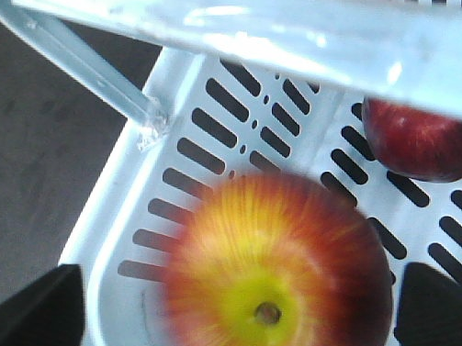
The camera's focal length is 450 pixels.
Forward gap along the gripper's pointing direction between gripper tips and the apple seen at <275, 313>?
1.7 centimeters
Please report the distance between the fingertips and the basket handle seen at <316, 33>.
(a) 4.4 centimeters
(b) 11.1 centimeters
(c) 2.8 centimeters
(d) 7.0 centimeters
d
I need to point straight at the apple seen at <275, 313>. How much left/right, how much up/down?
right by 1.1 centimeters, down by 1.8 centimeters
